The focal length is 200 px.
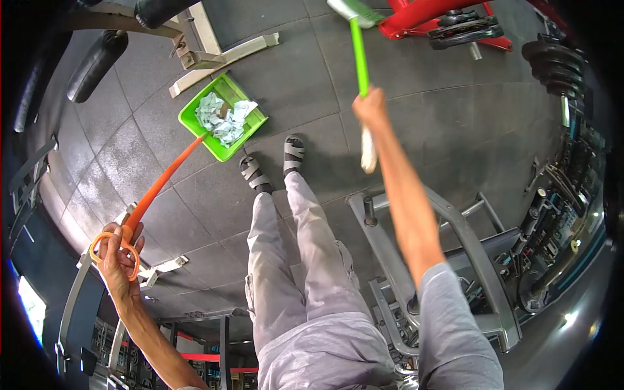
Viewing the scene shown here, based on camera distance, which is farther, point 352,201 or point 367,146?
point 352,201

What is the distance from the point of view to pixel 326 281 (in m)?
0.497

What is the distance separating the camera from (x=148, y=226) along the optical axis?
3.550ft

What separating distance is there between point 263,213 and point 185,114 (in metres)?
0.561

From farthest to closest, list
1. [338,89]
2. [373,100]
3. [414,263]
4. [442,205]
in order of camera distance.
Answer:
1. [442,205]
2. [338,89]
3. [373,100]
4. [414,263]

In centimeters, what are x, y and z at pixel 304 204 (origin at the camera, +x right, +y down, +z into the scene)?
(-2.8, 2.2, 75.4)

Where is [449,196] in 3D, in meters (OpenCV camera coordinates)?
(1.203, -0.025, 1.471)

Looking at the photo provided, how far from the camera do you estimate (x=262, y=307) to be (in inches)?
18.96

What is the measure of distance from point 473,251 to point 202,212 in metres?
1.462

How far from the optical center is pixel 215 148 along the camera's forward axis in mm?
807

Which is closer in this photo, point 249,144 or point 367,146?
point 367,146

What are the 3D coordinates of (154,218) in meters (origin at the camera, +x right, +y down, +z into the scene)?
(-1.073, 0.131, 1.056)

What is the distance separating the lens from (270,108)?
85.0 centimetres

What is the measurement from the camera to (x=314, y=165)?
40.84 inches

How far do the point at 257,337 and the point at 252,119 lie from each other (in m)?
0.861

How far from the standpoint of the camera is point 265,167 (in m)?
1.051

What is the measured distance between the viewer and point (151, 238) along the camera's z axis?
45.38 inches

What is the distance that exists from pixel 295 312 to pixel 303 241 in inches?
9.15

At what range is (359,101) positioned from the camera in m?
0.399

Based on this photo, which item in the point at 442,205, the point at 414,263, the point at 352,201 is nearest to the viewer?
the point at 414,263

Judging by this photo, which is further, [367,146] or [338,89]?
[338,89]

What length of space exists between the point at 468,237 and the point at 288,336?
887 millimetres

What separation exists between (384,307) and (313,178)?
1513mm
